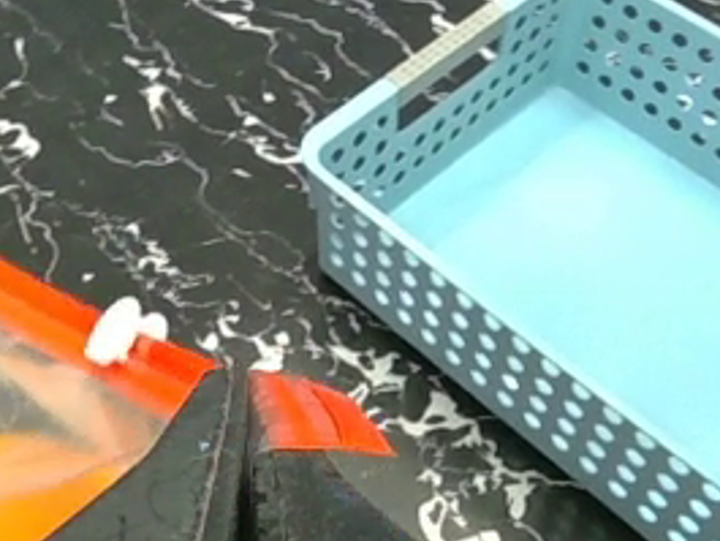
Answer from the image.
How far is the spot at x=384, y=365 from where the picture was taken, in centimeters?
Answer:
50.4 centimeters from the camera.
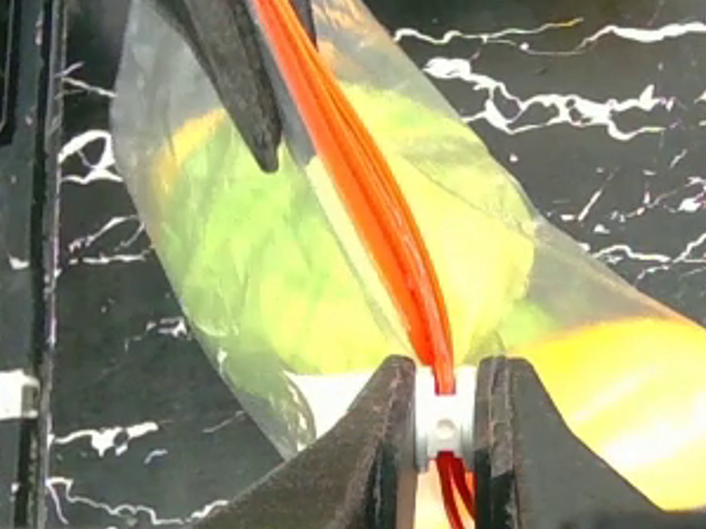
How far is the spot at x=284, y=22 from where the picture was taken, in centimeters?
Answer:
13.5 centimeters from the camera.
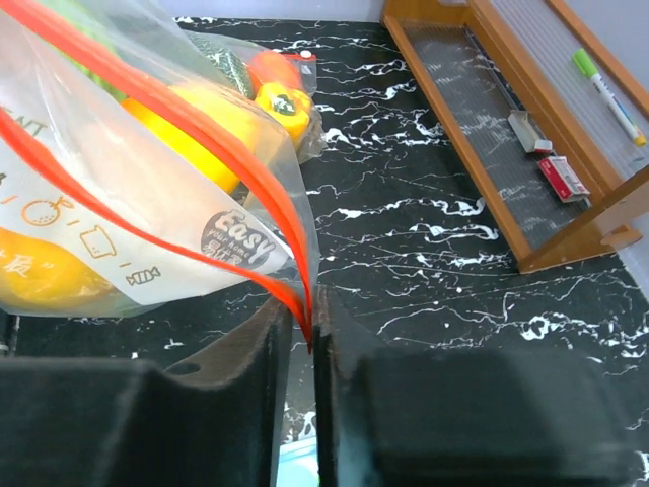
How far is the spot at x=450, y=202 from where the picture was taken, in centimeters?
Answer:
52.2 centimeters from the camera.
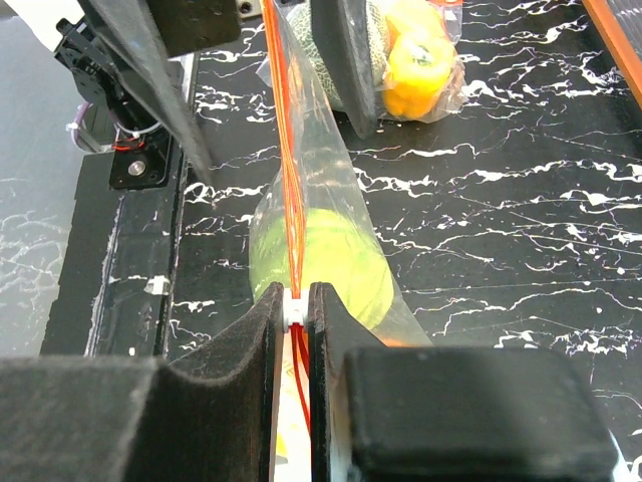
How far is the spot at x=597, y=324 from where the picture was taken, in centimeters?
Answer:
35.8 centimeters from the camera.
